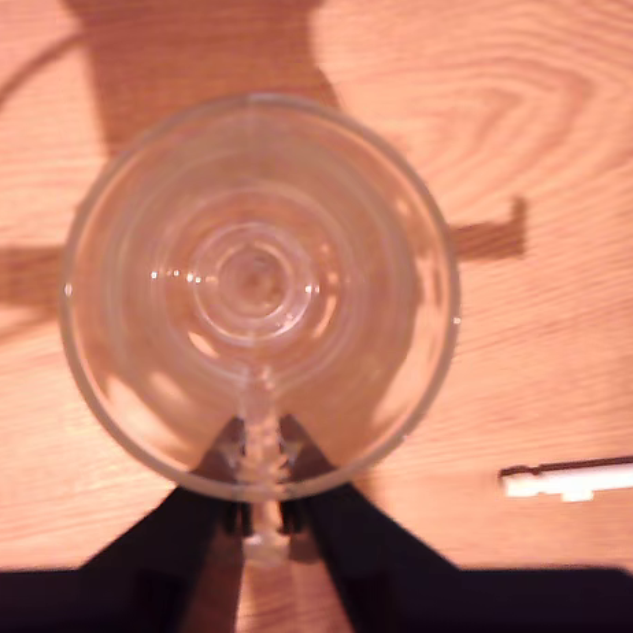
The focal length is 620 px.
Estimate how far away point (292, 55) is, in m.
0.199
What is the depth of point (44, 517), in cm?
21.9
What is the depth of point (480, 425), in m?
0.219
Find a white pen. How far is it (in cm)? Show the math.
Position in the image: (585, 480)
Edge pixels: (584, 465), (586, 498)
Size in pixels = sqrt((586 - 584)^2 + (498 - 465)^2) = 33 px
True size ≈ 1.2 cm
Depth = focal length * true size / size in pixels = 620 * 1.2 / 33 = 22.5 cm
